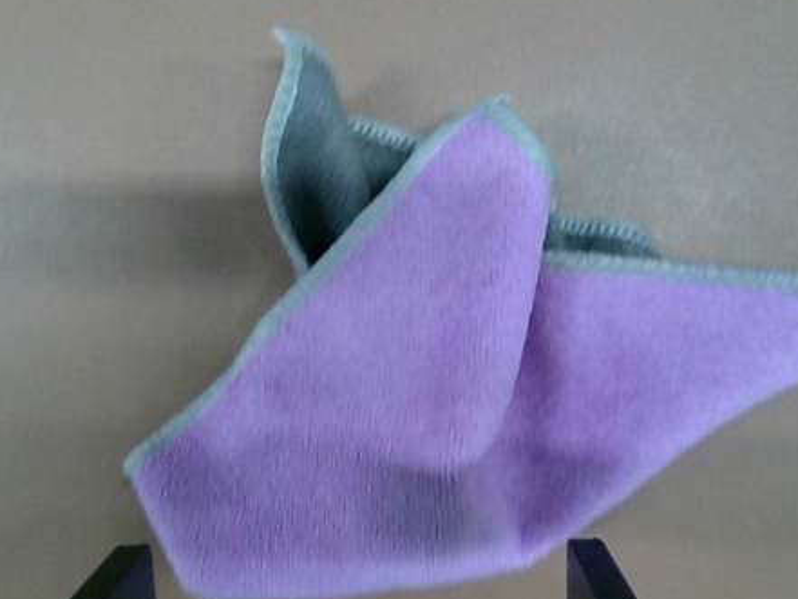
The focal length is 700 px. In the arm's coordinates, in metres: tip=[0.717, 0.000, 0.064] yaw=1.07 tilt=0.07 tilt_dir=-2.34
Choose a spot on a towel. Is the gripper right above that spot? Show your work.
Towel: pixel (480, 364)
Where the gripper would land: (380, 487)
Offset right in the picture ≈ 0.029 m
Offset up in the picture ≈ 0.039 m
Picture right, in the arm's axes = (cos(yaw), sin(yaw)) = (cos(1.07), sin(1.07)) = (0.480, 0.877)
Picture up, in the arm's axes = (-sin(yaw), cos(yaw)) = (-0.877, 0.480)
Move = offset right × picture right + offset up × picture up = 0.029 × (0.480, 0.877) + 0.039 × (-0.877, 0.480) = (-0.020, 0.044) m
Target = tip + move = (0.717, 0.000) + (-0.020, 0.044) = (0.697, 0.044) m
Distance to move = √((-0.020)² + 0.044²) = 0.048 m
Lined up (within 0.02 m)? 0.048 ≥ 0.02, so no
